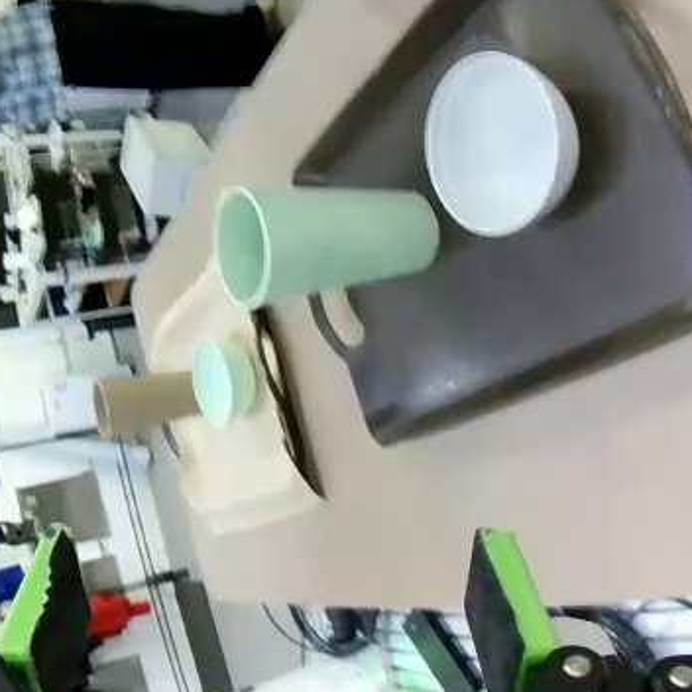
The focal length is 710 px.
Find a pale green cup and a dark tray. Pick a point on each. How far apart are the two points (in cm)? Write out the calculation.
Pale green cup: at (288, 240), depth ≈ 47.0 cm
Dark tray: at (634, 264), depth ≈ 39.4 cm
Offset across the image ≈ 21.1 cm
Depth offset = 47.0 - 39.4 = 7.6 cm
Distance = √(offset across the image² + depth offset²) = √(21.1² + 7.6²) = 22.4 cm
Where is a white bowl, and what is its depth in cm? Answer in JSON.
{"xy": [502, 136], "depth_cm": 45.6}
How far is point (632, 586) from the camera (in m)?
0.426
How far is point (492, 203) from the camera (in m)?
0.454
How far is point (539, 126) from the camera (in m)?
0.430
